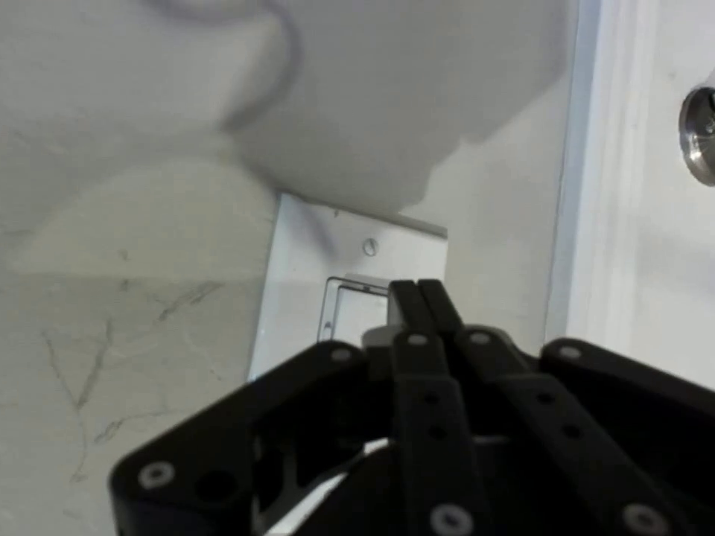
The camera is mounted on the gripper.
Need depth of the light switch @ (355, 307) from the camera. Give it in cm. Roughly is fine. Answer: 22 cm.
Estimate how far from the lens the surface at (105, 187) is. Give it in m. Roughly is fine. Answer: 0.18 m.
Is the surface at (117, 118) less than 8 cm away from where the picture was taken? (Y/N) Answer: N.
